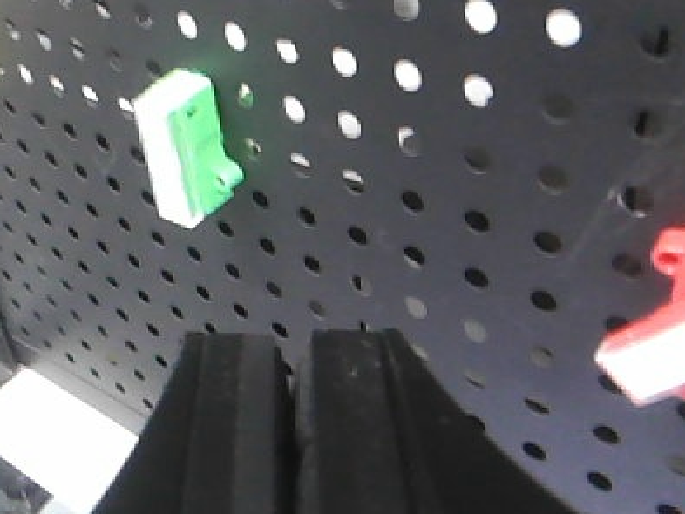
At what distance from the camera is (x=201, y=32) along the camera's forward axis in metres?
0.22

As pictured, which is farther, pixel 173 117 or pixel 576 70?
pixel 173 117

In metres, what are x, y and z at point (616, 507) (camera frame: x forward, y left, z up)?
(0.228, -0.067, -0.061)

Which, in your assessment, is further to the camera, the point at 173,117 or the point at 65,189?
the point at 65,189

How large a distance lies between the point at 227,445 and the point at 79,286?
0.27 m

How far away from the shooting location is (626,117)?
0.17 meters

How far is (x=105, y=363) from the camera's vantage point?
36.4cm

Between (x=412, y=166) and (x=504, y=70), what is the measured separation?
0.122 ft

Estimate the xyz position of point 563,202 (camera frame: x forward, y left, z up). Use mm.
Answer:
(189, -47, 12)

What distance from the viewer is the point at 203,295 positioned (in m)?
0.29

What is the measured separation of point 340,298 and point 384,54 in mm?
82

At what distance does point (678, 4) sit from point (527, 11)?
0.03 metres

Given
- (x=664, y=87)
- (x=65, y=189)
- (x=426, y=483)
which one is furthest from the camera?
(x=65, y=189)

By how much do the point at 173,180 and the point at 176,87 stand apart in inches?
0.95

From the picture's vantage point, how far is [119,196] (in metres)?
0.29

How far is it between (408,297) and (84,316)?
0.566 ft

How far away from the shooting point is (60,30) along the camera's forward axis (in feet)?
0.82

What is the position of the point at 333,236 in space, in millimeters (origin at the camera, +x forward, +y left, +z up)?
(236, 2, 6)

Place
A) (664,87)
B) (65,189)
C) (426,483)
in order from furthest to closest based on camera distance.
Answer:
(65,189) → (664,87) → (426,483)

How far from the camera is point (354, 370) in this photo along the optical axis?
0.10 metres

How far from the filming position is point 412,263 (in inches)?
8.79

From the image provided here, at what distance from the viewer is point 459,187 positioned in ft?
0.66

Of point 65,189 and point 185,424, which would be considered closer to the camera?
point 185,424
